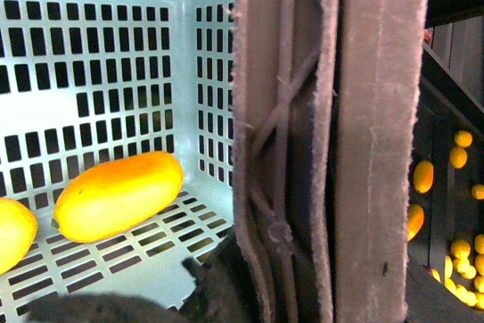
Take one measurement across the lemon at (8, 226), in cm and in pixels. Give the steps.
Real size ≈ 5.0 cm
Endpoints: (8, 198), (8, 270)
Size in pixels = 270 − 198 = 72 px
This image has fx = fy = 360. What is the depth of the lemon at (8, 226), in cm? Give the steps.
Depth = focal length × real size / size in pixels = 360 × 5.0 / 72 = 25.0 cm
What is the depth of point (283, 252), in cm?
7.5
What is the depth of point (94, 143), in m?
0.313
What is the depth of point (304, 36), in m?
0.073
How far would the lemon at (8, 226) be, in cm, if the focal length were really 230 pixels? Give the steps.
Depth = focal length × real size / size in pixels = 230 × 5.0 / 72 = 16.0 cm
